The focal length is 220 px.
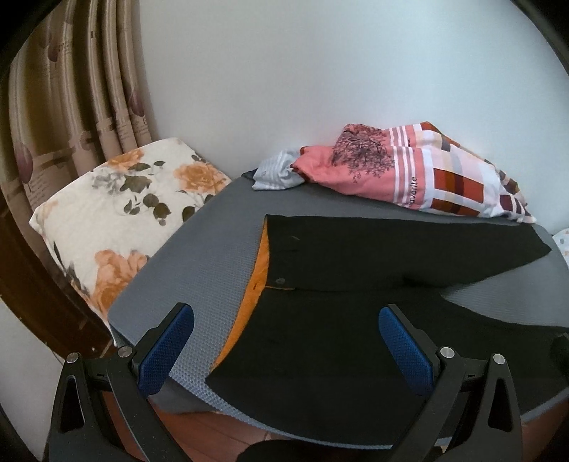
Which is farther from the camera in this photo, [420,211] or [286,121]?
[286,121]

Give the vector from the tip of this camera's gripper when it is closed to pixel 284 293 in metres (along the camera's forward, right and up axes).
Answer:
(0.191, 0.000, -0.046)

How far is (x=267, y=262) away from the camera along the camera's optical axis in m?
0.383

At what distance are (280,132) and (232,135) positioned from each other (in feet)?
0.600

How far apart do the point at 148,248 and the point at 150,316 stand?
0.191 meters

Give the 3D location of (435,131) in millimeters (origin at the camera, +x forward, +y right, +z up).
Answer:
(442, 417, 300)

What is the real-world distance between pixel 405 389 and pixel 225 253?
381mm

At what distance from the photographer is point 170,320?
8.6 cm

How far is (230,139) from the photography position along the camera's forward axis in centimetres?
71.2

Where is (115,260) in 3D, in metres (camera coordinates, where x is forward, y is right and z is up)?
(0.376, -0.378, -0.045)

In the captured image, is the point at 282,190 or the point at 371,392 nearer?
the point at 371,392

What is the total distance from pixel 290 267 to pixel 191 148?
2.332ft

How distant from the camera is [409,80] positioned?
0.414 m

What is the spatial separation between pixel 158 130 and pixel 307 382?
1.035 meters

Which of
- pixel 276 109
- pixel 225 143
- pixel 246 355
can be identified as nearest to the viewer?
pixel 246 355

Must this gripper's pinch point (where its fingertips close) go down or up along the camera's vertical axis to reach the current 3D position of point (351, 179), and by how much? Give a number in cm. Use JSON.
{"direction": "up", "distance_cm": 17.9}

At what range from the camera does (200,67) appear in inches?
21.64

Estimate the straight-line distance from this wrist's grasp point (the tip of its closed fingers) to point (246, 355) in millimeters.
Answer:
171

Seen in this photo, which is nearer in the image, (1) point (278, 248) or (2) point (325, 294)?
(2) point (325, 294)

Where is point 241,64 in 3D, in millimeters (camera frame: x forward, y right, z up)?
(524, -140, 563)

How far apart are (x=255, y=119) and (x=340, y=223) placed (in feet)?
1.531

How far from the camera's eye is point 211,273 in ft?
1.243

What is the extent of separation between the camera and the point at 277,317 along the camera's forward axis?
0.948 feet

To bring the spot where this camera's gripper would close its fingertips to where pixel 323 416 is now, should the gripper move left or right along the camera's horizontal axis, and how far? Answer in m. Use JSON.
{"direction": "right", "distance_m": 0.041}

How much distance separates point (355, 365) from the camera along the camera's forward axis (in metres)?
0.211

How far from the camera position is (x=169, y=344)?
7.9cm

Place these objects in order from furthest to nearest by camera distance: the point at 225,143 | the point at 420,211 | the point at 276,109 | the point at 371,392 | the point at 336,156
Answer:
the point at 225,143 > the point at 276,109 > the point at 336,156 > the point at 420,211 > the point at 371,392
